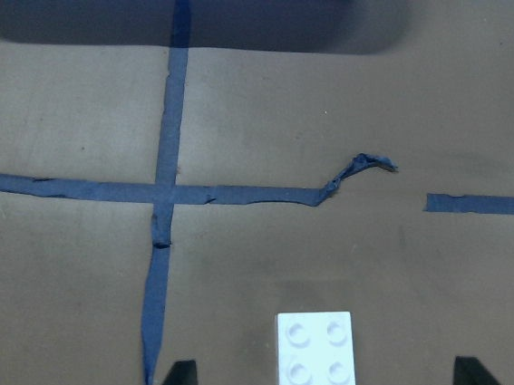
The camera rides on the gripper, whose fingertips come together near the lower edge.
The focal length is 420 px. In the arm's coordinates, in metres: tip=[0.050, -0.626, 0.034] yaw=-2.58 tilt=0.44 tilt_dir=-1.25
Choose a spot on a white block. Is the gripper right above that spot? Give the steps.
White block: pixel (315, 340)
Spot straight below the gripper: (317, 371)
Error right in the picture ≈ -0.001 m
Error up in the picture ≈ 0.012 m
Picture right, in the arm's axes = (cos(yaw), sin(yaw)) = (cos(-2.58), sin(-2.58)) = (-0.846, -0.533)
Picture up, in the arm's axes = (-sin(yaw), cos(yaw)) = (0.533, -0.846)
Move = error right * picture right + error up * picture up = -0.001 * (-0.846, -0.533) + 0.012 * (0.533, -0.846) = (0.007, -0.010) m
Goal = tip + move = (0.050, -0.626) + (0.007, -0.010) = (0.057, -0.636) m
Distance to move = sqrt(0.007^2 + (-0.010)^2) = 0.012 m
Lined up (within 0.02 m)? 0.012 < 0.02, so yes
